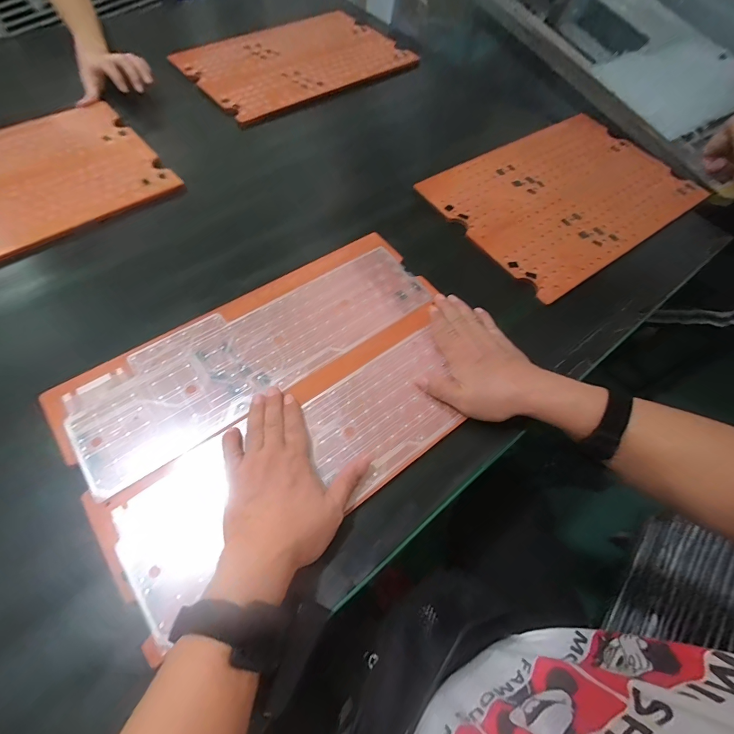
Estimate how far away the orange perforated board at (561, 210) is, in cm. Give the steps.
Edge pixels: (415, 185), (707, 196)
Actual size ≈ 46.6 cm
Size in the image = √((707 − 415)² + (196 − 185)²) = 292 px
Focal length ≈ 370 px
Distance = focal length × actual size ÷ size in the image = 370 × 46.6 ÷ 292 = 59.0 cm
